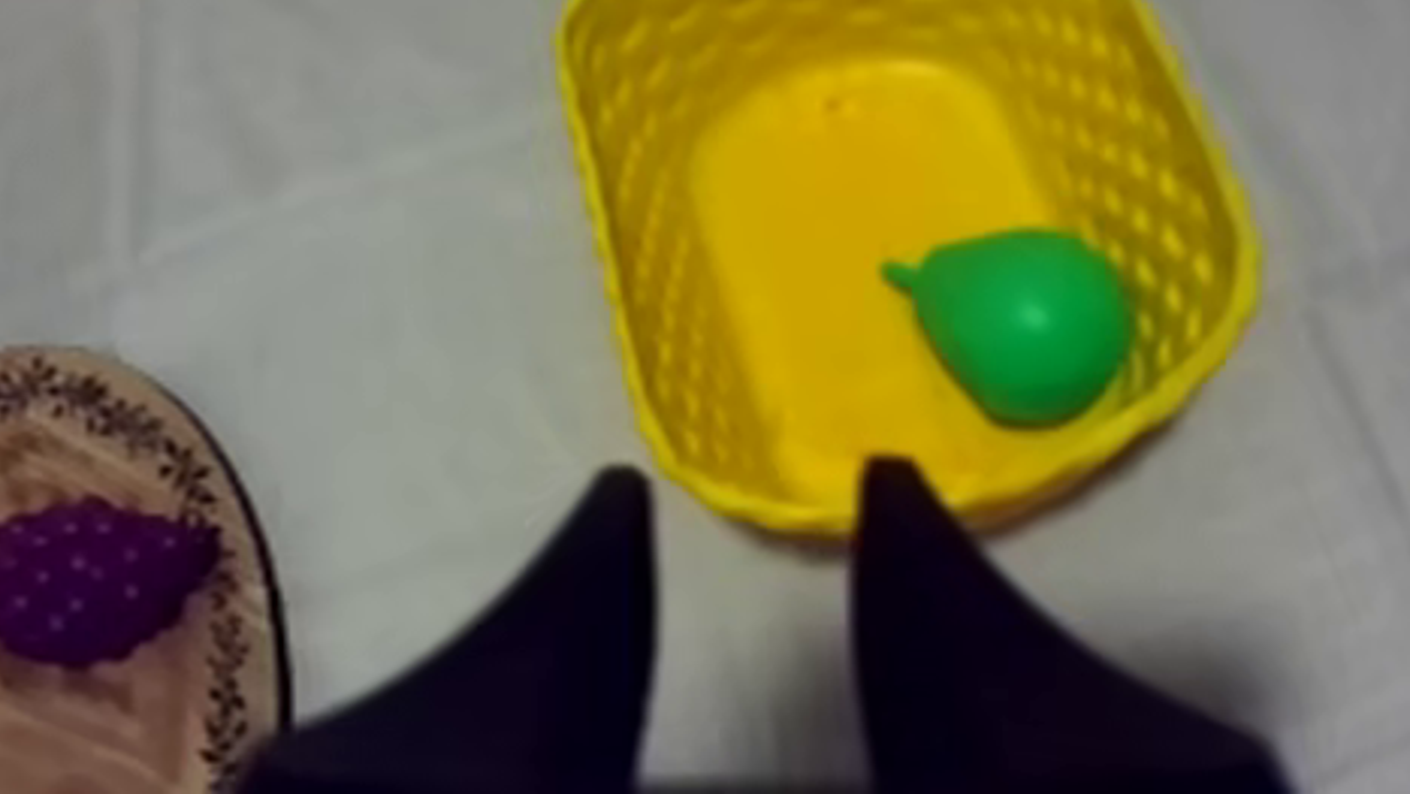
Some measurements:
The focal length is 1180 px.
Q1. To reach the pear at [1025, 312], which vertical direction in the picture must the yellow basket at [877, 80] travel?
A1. down

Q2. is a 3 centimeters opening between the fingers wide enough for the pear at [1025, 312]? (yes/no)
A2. no

